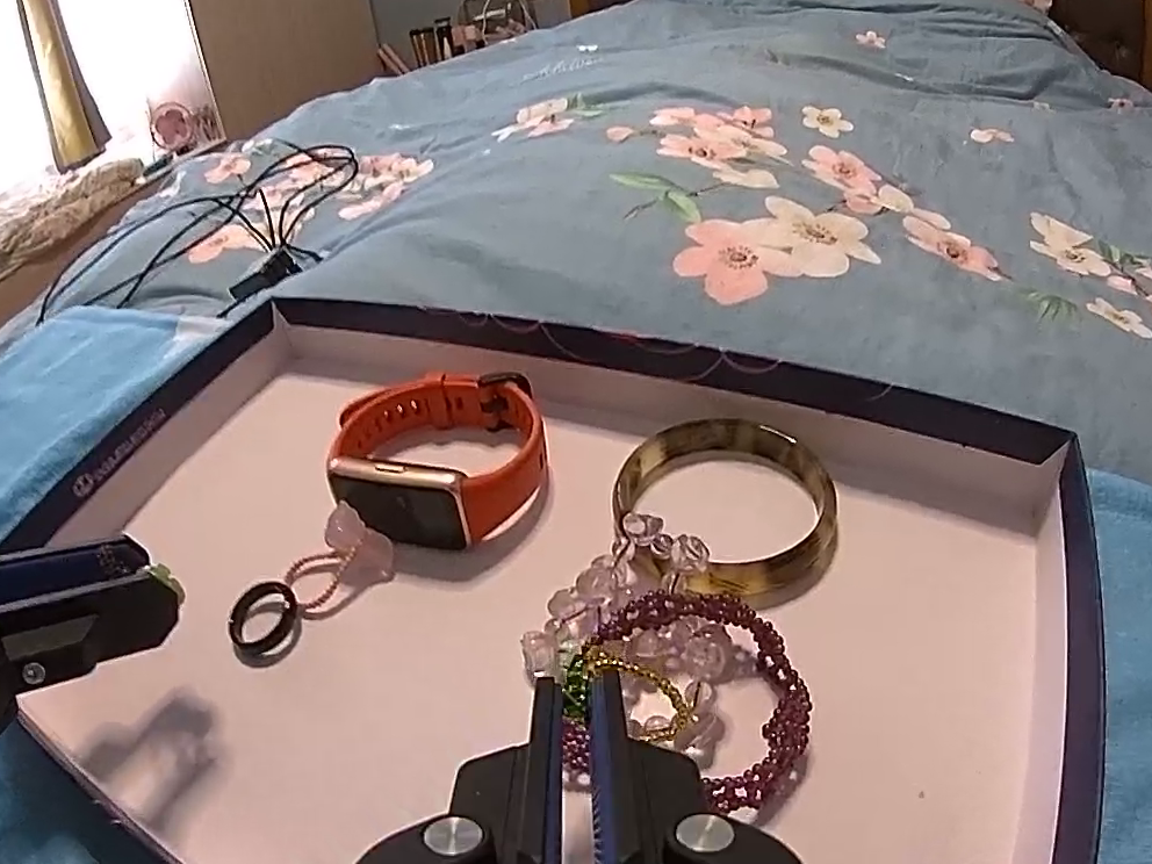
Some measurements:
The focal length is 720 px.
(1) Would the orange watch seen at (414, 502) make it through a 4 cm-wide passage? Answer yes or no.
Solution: no
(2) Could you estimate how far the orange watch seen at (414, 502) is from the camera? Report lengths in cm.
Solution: Approximately 18.9 cm.
